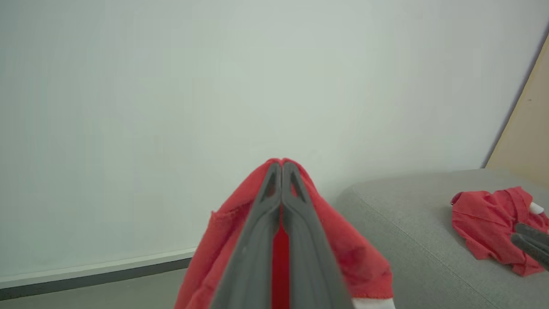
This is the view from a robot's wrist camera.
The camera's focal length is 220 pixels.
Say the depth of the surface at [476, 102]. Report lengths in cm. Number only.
92.9
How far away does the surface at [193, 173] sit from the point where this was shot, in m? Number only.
0.554
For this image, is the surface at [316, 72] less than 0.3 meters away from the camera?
no
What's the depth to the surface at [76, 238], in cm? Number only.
49.9
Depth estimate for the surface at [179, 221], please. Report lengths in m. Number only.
0.588
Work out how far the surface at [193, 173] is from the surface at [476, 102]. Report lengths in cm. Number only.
120.2
